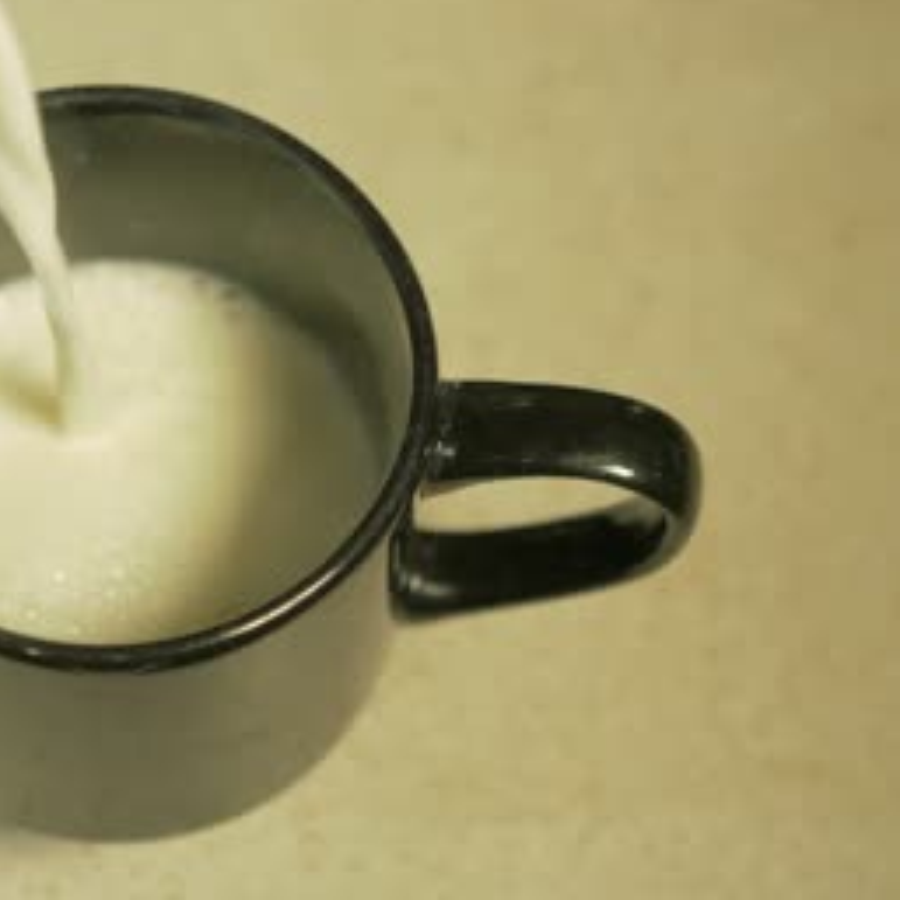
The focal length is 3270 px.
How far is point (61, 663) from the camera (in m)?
0.40
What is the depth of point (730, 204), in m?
0.51
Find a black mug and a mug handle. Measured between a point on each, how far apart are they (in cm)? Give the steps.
Black mug: pixel (257, 656), depth ~ 40.2 cm
Mug handle: pixel (548, 450), depth ~ 41.1 cm
Gap in the image plane ~ 4.5 cm
Depth gap = 41.1 - 40.2 = 0.9 cm
Total distance = sqrt(gap in the image plane**2 + depth gap**2) = sqrt(4.5**2 + 0.9**2) = 4.6 cm
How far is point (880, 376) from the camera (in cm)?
49.3
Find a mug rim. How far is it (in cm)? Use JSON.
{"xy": [162, 646], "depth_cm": 39.5}
